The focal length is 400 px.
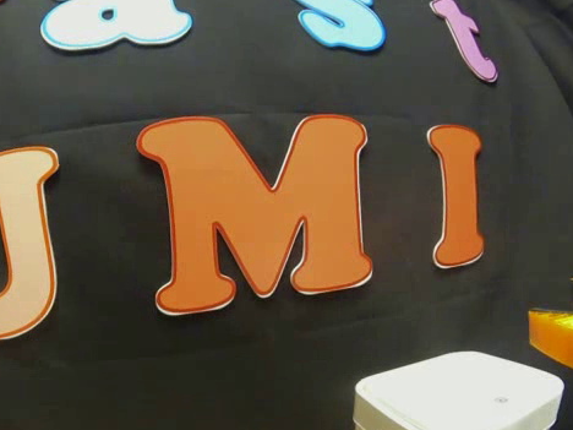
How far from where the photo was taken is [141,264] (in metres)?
0.51

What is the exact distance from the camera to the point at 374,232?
24.29 inches

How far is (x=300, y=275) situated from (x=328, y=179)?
0.17 metres

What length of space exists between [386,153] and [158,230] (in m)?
0.39

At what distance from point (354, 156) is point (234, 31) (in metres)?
0.29

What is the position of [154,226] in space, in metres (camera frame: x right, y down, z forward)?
(-0.179, 0.016, 0.515)

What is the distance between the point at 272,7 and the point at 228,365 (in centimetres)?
67.5

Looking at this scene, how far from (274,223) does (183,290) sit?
170 millimetres

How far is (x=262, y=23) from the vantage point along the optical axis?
59.5 centimetres

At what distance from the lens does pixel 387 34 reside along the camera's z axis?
26.02 inches

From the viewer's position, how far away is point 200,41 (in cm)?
55.5

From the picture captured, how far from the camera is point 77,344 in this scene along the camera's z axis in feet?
1.56

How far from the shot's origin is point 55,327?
1.529 ft

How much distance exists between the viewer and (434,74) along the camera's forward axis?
0.69 m

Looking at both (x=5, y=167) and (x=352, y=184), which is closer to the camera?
(x=5, y=167)

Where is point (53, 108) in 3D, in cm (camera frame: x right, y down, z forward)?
(-31.4, -18.9, 47.5)

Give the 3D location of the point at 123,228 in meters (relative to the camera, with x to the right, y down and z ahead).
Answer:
(-0.221, 0.018, 0.502)

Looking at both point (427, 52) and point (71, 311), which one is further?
point (427, 52)

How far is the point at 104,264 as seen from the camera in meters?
0.49

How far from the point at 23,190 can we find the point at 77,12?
13.85 inches
